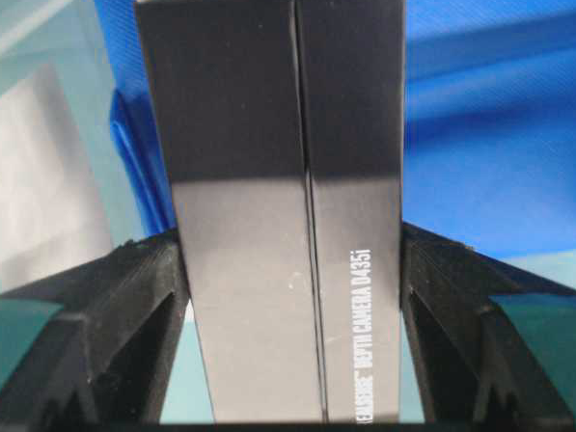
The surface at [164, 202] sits 22.1 cm from the camera.
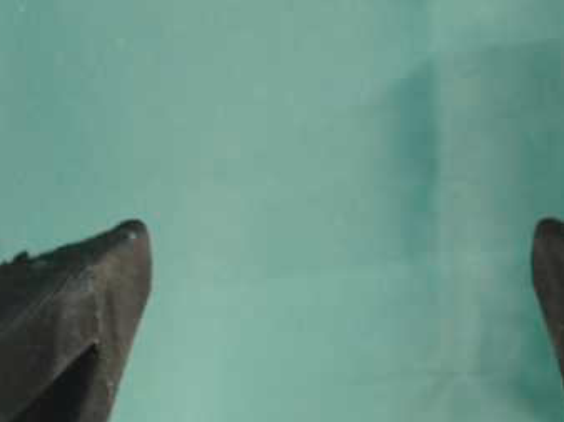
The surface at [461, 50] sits 38.2 cm from the camera.
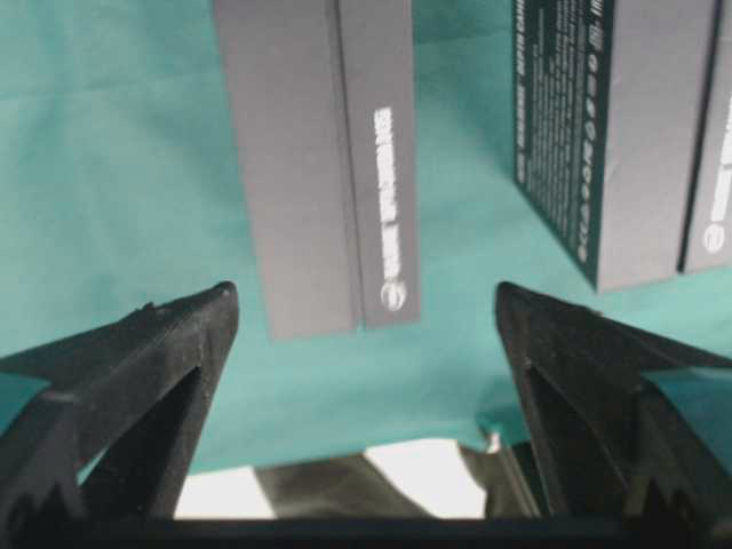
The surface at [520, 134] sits 32.2 cm from the camera.
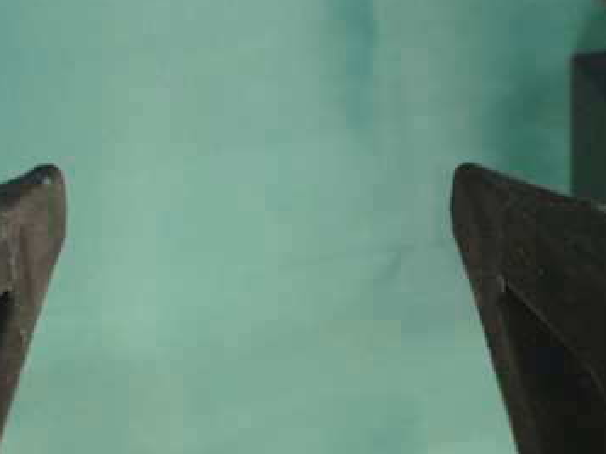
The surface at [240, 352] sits 45.9 cm from the camera.
